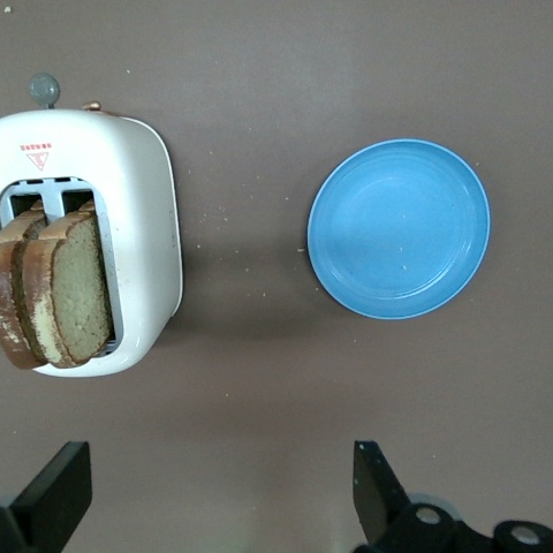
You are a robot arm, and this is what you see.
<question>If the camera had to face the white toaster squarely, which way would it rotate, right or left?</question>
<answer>Left</answer>
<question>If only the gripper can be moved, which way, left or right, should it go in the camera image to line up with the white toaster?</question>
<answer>Left</answer>
